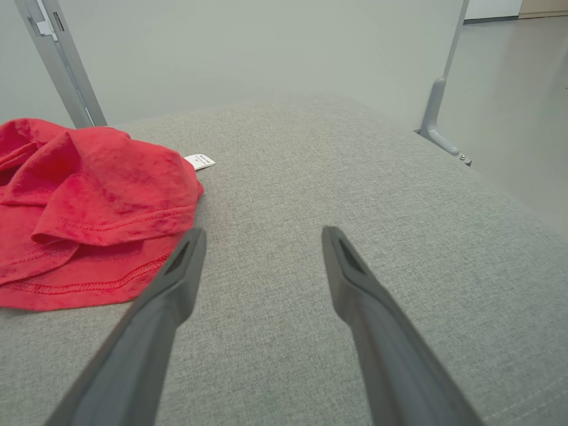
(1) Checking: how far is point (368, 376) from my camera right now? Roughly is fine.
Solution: 7 centimetres
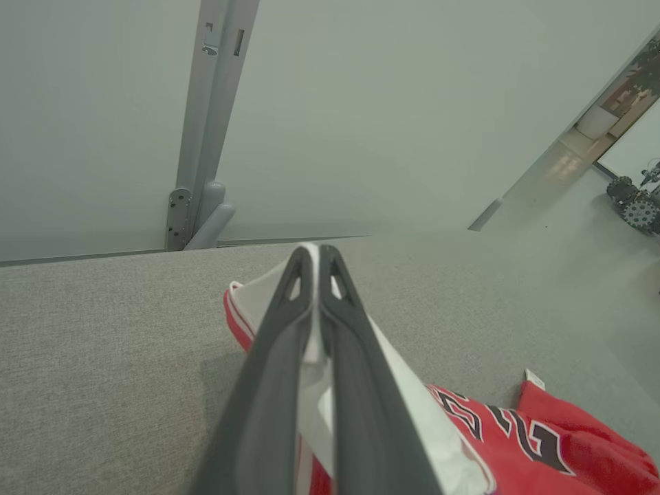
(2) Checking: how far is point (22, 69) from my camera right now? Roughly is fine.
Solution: 33 centimetres
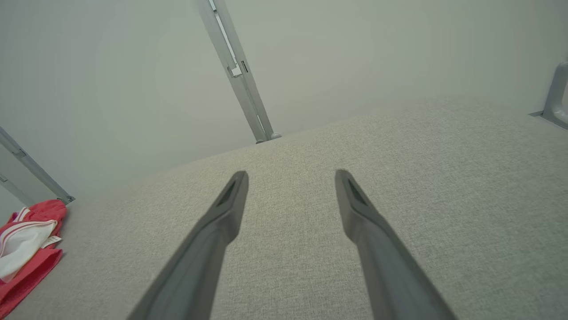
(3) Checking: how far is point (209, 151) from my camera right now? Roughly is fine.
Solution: 82 centimetres
